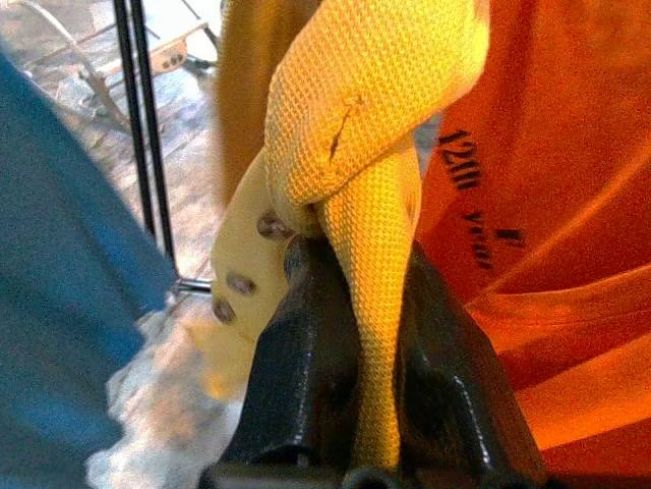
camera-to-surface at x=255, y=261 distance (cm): 11
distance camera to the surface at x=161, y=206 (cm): 76
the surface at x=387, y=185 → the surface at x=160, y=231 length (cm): 79
